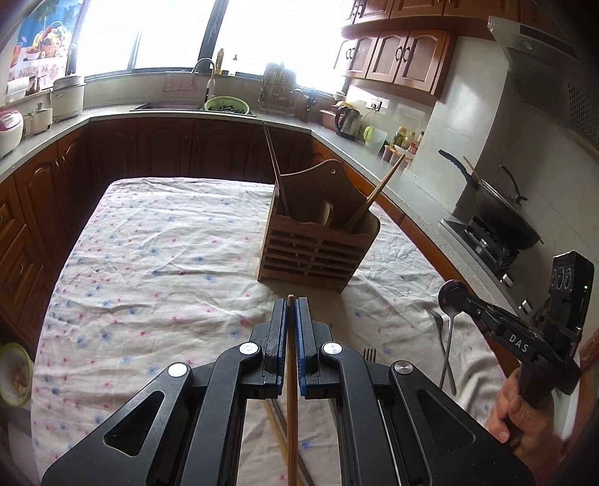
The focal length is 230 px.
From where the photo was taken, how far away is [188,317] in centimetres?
26.2

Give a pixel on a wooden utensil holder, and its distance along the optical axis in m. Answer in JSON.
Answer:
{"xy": [318, 239], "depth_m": 0.302}

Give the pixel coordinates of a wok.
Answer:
[502, 217]

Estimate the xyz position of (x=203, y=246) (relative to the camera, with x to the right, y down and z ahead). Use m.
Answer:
(-0.140, 0.002, 0.368)

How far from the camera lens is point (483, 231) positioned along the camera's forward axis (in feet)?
1.948

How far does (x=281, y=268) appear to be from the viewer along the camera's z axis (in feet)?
1.095

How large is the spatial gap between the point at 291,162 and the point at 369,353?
133.6cm

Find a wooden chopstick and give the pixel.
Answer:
[291,403]

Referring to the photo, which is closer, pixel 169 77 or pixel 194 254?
pixel 194 254

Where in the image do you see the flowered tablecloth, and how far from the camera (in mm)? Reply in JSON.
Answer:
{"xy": [168, 242], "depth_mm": 350}

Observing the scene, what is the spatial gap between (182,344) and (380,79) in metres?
1.539

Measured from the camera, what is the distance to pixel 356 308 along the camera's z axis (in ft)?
1.151

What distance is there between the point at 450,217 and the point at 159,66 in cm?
225.2

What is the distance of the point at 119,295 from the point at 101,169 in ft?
4.508

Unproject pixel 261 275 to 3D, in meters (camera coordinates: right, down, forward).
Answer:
(-0.040, 0.045, 0.340)

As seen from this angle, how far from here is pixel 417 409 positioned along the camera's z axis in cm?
4.5

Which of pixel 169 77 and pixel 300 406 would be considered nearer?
pixel 300 406

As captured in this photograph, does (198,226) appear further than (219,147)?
No

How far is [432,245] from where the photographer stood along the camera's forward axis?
0.581 meters

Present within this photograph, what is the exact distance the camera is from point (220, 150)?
4.169ft

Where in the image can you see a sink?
(168, 107)

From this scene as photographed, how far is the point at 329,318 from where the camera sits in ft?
1.057
